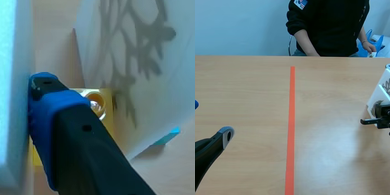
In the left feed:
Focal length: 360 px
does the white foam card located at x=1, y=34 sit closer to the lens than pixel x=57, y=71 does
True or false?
True.

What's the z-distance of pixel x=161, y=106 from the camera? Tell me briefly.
Pixel x=161, y=106 sits about 108 mm away.

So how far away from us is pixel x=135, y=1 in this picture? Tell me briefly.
Maybe 117 mm.

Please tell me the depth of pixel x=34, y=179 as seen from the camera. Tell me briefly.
Pixel x=34, y=179 sits about 183 mm away.

